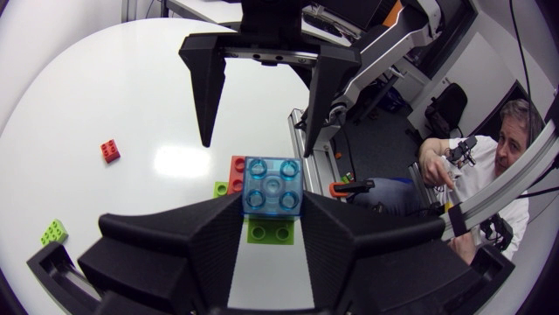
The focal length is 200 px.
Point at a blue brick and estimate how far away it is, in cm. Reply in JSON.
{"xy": [272, 185], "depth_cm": 9.8}
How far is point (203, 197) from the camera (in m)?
0.313
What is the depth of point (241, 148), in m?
0.400
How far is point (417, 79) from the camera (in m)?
2.498
